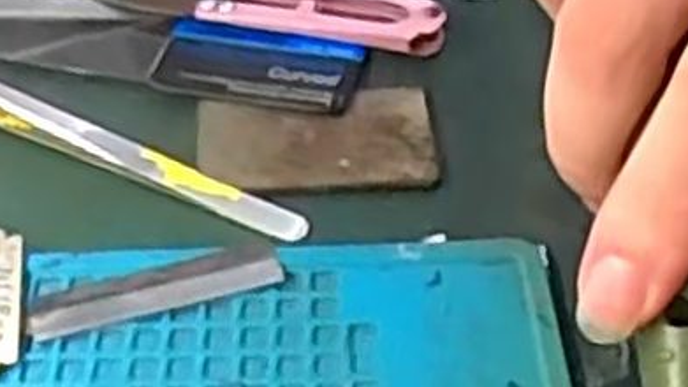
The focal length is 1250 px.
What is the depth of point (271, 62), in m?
0.341
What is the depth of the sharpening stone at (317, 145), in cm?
32.3
